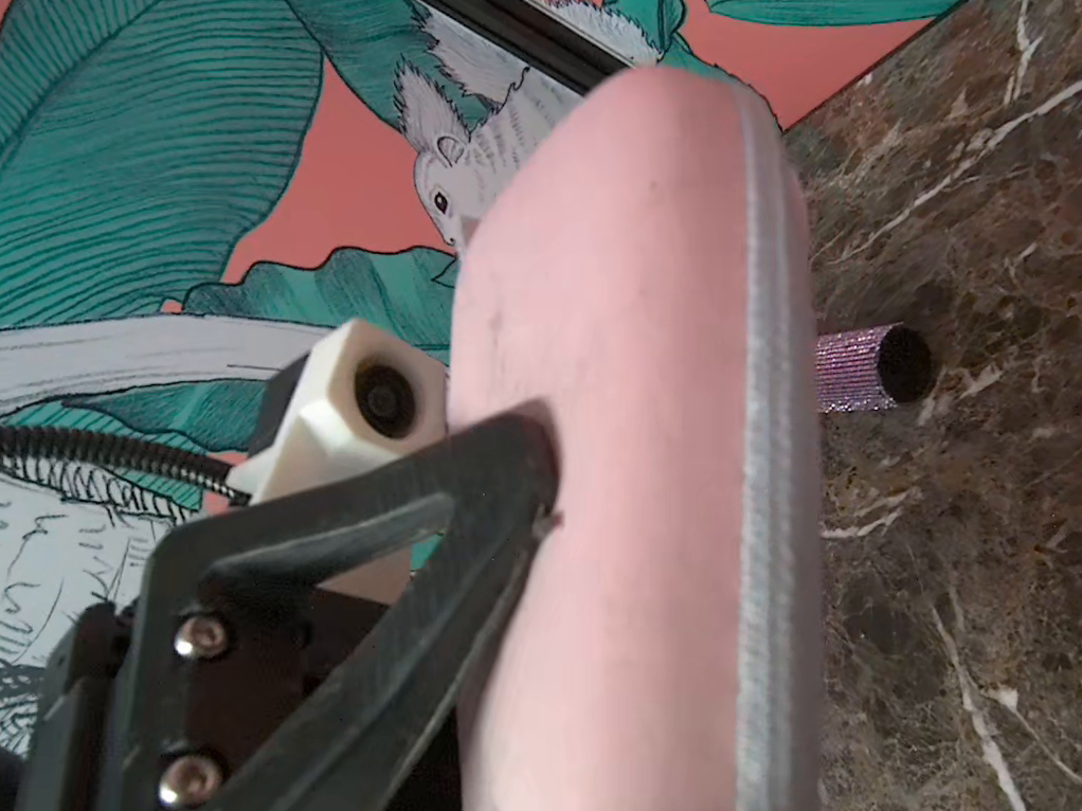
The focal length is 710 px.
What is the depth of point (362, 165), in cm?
54.6
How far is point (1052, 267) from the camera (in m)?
0.296
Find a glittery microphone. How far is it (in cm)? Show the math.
Position in the image: (873, 365)
Endpoints: (868, 329), (879, 408)
Size in pixels = sqrt((879 - 868)**2 + (408 - 329)**2) = 80 px
True size ~ 3.5 cm
Distance = focal length * true size / size in pixels = 710 * 3.5 / 80 = 31.1 cm
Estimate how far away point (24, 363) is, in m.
0.459
